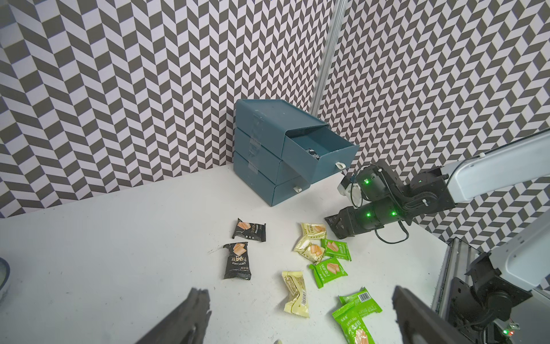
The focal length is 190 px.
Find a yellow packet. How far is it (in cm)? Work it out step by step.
Location: (314, 230)
Edges: (303, 230), (326, 232)
Apparent size = √((326 - 303)² + (232 - 230)²) = 23 px
True size ≈ 6.5 cm
Distance = focal length × true size / apparent size = 190 × 6.5 / 23 = 53.7 cm
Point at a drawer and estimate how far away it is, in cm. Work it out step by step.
Location: (260, 158)
Edges: (234, 140), (288, 180)
Apparent size = √((288 - 234)² + (180 - 140)²) = 67 px
True size ≈ 20.5 cm
Distance = focal length × true size / apparent size = 190 × 20.5 / 67 = 58.1 cm
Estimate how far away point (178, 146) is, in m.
0.551
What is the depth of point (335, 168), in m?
0.501
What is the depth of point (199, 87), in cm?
52.3
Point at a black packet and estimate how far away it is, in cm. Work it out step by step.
Location: (249, 231)
Edges: (235, 228), (265, 231)
Apparent size = √((265 - 235)² + (231 - 228)²) = 30 px
True size ≈ 7.5 cm
Distance = focal length × true size / apparent size = 190 × 7.5 / 30 = 47.5 cm
